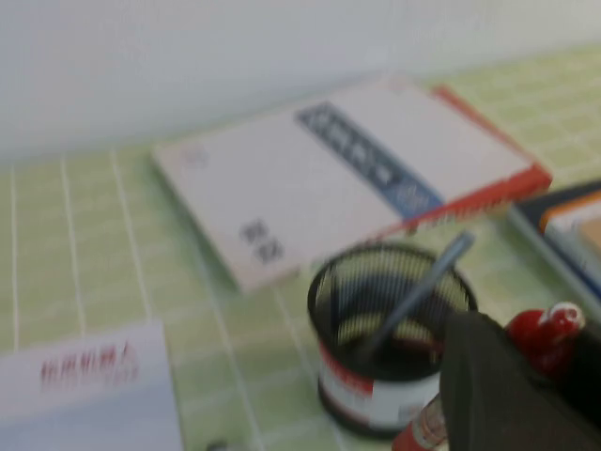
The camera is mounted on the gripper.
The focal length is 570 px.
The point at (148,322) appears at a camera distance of 0.423 m.
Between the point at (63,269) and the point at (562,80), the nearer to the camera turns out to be the point at (63,269).
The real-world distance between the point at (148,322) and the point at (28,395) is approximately 0.090 m.
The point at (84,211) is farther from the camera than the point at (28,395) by 0.134 m.
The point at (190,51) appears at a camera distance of 0.553 m.
